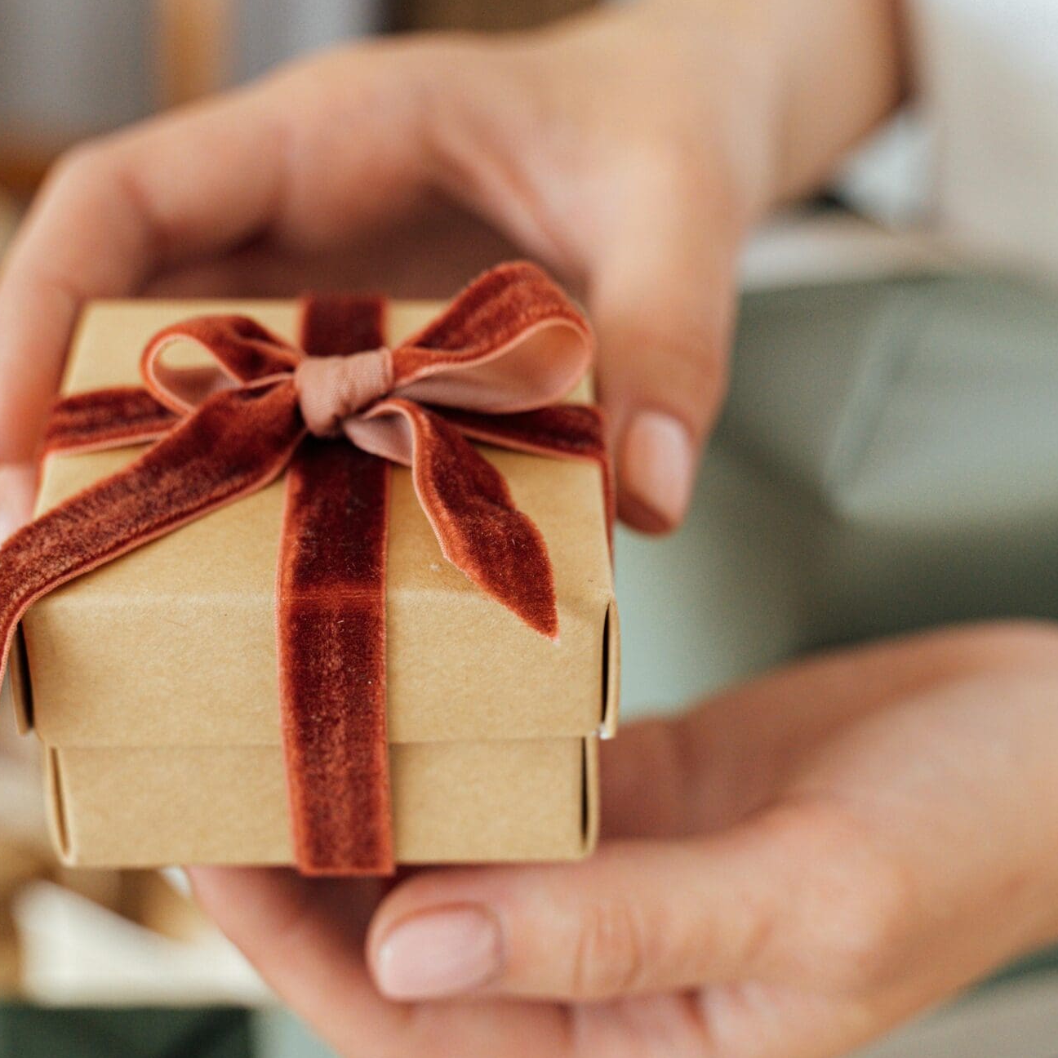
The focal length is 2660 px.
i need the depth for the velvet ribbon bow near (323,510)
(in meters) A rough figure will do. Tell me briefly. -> The depth is 0.33 m.
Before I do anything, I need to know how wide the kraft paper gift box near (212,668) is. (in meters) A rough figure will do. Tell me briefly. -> Roughly 0.07 m.
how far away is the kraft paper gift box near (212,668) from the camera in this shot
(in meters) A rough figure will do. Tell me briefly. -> Roughly 0.33 m.
